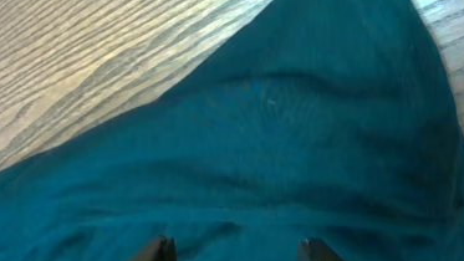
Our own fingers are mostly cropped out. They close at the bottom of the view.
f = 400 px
Input: What is the depth value of the cloth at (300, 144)?
[A] 0.302 m [B] 0.138 m [C] 0.093 m [D] 0.204 m
Output: D
Input: How far should the hand move laterally to line up with the cloth?
[A] left: 0.033 m [B] right: 0.033 m
Output: B
